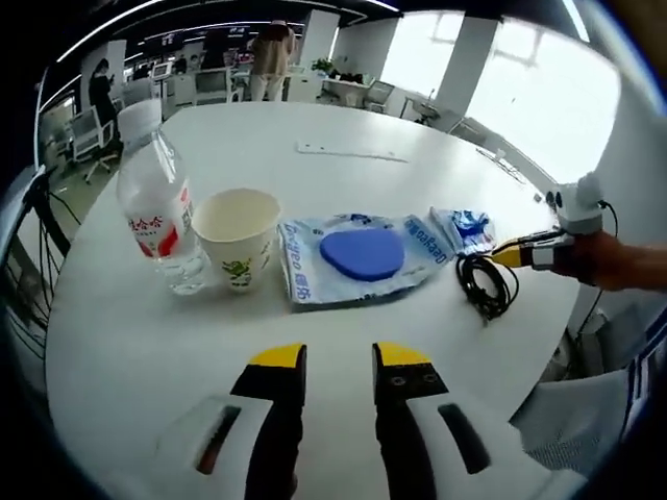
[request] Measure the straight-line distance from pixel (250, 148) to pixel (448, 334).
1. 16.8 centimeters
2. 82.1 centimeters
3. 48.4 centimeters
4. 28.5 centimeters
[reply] 3
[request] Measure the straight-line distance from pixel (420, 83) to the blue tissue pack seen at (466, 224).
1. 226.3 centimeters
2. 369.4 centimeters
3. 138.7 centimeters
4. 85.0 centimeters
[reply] 2
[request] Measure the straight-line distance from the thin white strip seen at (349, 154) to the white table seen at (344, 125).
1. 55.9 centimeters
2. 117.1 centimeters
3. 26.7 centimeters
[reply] 3
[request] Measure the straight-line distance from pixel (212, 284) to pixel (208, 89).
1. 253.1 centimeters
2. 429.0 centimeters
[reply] 1
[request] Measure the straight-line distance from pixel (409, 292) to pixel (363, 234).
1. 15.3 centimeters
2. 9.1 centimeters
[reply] 2
